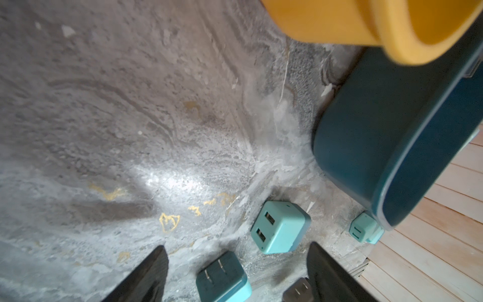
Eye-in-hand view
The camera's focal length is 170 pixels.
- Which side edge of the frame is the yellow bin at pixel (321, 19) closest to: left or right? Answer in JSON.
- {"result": "right"}
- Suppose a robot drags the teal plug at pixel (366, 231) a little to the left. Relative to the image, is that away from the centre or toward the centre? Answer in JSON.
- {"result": "toward the centre"}
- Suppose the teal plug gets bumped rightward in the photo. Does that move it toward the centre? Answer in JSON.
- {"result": "no"}
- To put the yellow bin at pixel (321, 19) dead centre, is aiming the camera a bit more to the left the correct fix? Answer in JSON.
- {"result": "no"}
